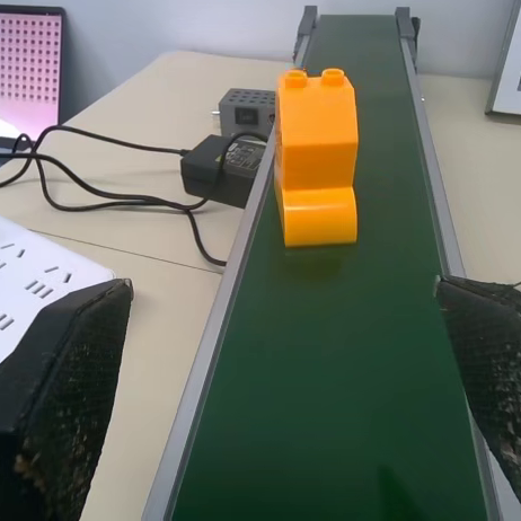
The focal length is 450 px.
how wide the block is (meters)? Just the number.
0.036
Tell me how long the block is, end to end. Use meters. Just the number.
0.078
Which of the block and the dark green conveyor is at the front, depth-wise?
dark green conveyor
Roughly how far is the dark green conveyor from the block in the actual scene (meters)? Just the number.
0.086
